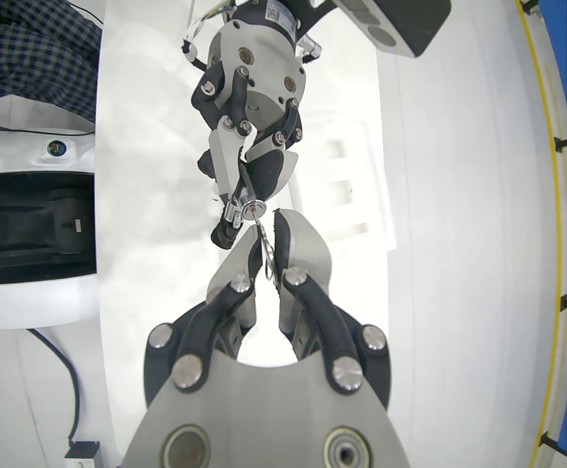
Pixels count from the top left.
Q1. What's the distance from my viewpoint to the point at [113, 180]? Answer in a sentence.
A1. The point at [113, 180] lies at roughly 0.37 meters from the camera.

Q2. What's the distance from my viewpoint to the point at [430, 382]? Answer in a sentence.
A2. The point at [430, 382] lies at roughly 1.27 meters from the camera.

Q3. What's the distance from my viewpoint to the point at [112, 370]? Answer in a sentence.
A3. The point at [112, 370] lies at roughly 0.37 meters from the camera.

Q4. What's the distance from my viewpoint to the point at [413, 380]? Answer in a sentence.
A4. The point at [413, 380] lies at roughly 1.24 meters from the camera.

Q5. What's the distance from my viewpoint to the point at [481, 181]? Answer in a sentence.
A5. The point at [481, 181] lies at roughly 1.39 meters from the camera.

